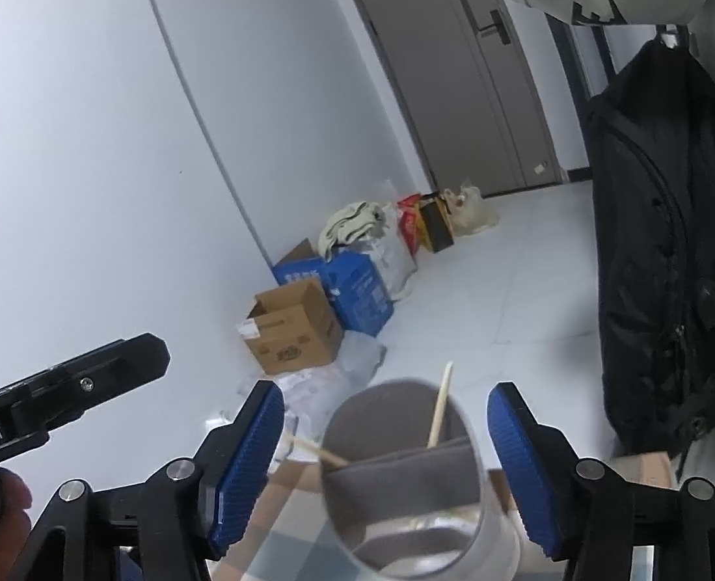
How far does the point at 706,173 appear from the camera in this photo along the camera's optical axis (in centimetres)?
20.7

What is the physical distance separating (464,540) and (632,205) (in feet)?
0.883

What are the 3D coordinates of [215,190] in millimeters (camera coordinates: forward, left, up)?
(1283, 491, 336)

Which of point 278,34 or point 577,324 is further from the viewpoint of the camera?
point 278,34

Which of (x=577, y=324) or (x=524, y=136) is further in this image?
(x=524, y=136)

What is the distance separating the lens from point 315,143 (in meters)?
1.757

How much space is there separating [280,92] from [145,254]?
96.2 centimetres

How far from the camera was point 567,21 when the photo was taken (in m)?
0.219

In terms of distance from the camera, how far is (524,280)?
140.6 cm

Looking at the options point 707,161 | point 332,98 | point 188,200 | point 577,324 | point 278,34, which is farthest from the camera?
point 332,98

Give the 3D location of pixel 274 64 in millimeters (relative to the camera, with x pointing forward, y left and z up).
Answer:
(1563, 389, 1002)

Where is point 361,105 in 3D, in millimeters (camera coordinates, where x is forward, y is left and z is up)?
(2112, -9, 1053)

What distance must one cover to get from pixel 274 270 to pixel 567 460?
4.722ft

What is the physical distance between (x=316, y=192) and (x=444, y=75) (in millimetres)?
1141

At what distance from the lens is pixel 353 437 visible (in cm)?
27.1

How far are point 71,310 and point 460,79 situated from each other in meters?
2.211

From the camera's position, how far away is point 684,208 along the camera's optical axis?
21.6 cm

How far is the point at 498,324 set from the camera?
124.9cm

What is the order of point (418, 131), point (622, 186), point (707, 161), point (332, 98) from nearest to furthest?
point (707, 161) < point (622, 186) < point (332, 98) < point (418, 131)

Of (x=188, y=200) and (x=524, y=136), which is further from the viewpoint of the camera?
(x=524, y=136)

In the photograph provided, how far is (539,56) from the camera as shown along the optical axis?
1745 millimetres

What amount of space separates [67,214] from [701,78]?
1249 millimetres

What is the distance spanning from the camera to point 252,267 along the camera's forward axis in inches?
54.71
